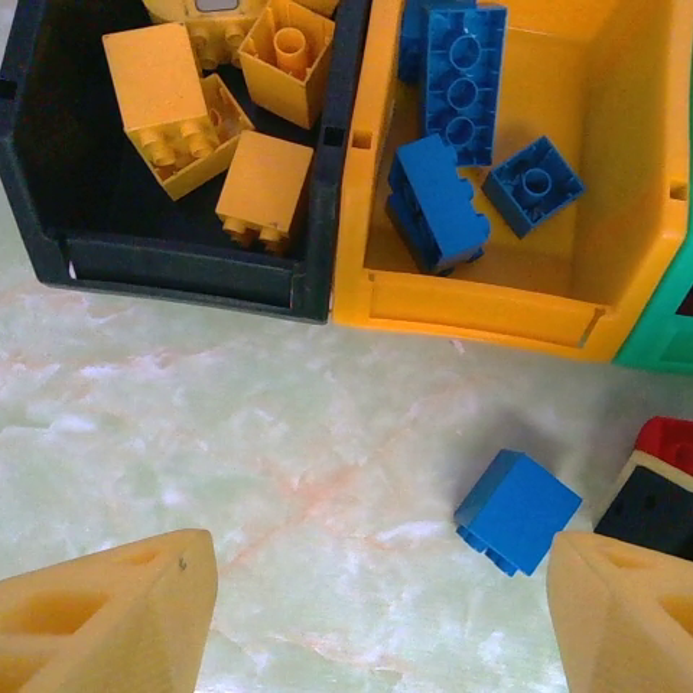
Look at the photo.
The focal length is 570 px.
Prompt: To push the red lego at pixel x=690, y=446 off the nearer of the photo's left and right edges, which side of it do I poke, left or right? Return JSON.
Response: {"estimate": "left"}

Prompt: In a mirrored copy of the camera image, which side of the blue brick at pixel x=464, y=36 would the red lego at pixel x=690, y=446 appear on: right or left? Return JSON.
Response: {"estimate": "left"}

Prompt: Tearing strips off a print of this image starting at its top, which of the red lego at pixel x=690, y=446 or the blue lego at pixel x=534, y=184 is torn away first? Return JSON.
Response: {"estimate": "the blue lego"}

